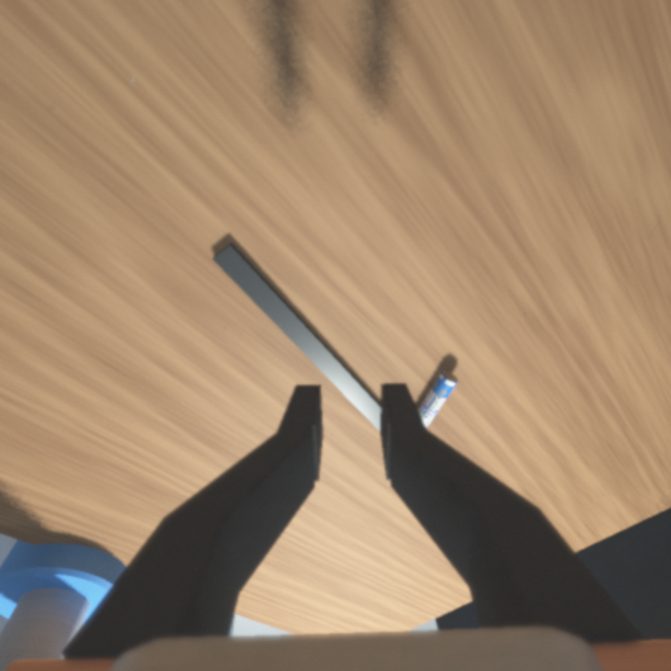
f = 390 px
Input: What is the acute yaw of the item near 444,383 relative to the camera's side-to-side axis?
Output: 69 deg.
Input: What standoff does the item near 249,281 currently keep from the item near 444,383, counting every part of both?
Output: 6 millimetres.
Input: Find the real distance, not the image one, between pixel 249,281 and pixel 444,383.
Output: 121 millimetres.
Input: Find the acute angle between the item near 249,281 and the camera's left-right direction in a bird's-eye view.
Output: 54 deg.
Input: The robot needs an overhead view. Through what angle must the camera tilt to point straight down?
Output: 32 deg.
